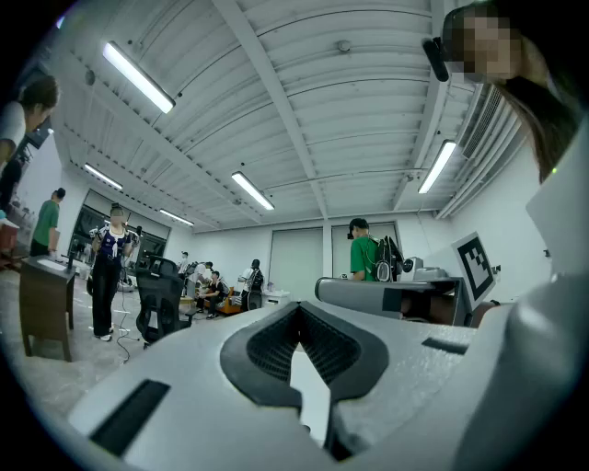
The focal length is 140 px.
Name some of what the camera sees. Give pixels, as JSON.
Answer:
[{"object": "office chair", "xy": [157, 297]}]

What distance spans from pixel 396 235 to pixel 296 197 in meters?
2.736

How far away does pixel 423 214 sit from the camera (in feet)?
9.636

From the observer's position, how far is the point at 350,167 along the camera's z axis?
7.388 ft

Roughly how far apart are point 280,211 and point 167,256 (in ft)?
14.877

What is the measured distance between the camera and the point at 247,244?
447.8 centimetres

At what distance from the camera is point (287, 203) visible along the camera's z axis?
11.466 feet

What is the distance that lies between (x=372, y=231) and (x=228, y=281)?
4.619 metres

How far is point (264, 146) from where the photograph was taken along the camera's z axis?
6.247ft

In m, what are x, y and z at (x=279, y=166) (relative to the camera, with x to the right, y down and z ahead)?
(-0.311, -1.211, 2.318)

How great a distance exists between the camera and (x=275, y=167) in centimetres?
233.3

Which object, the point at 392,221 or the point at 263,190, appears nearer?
the point at 263,190

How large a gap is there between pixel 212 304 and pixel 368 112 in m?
4.751

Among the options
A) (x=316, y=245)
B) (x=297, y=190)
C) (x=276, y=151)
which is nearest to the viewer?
(x=276, y=151)

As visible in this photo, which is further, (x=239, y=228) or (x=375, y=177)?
(x=239, y=228)

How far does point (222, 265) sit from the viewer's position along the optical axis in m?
4.504

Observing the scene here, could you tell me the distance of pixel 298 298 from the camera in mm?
3475

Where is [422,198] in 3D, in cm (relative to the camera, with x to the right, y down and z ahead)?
(304.0, -88.8, 262.4)
